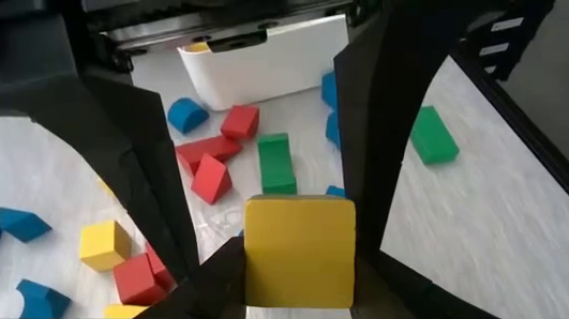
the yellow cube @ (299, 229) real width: 1.1 inches
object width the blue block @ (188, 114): 1.4 inches
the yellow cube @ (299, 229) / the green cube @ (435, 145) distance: 10.8 inches
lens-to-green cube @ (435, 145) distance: 12.4 inches
